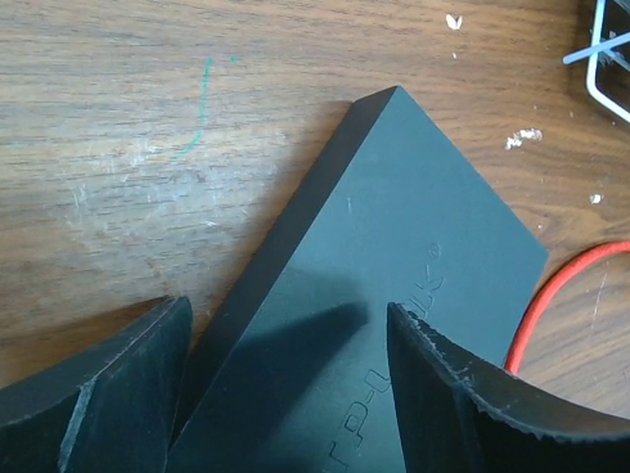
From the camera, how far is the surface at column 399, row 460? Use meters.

0.162 m

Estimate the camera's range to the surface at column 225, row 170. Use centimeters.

15.9 cm

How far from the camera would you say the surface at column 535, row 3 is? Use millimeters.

241 mm

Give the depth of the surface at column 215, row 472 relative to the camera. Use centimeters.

13.1 cm

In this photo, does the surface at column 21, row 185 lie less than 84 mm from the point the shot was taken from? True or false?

false

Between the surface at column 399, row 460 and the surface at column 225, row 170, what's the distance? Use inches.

4.3 in

